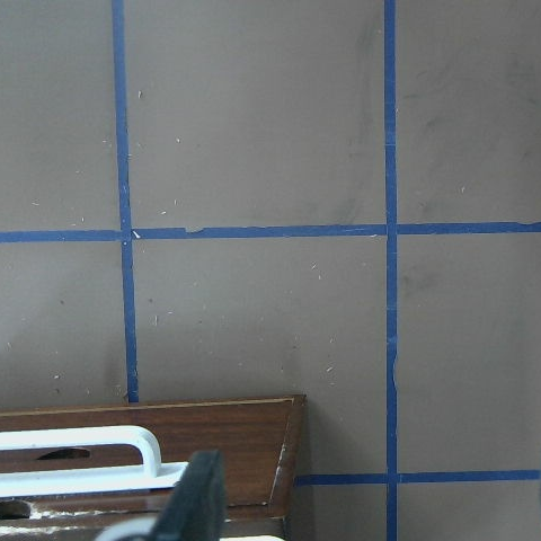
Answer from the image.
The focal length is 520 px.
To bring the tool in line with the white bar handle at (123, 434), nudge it left.
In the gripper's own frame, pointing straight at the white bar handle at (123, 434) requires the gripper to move down.
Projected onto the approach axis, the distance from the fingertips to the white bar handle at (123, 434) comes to 0.186 m.
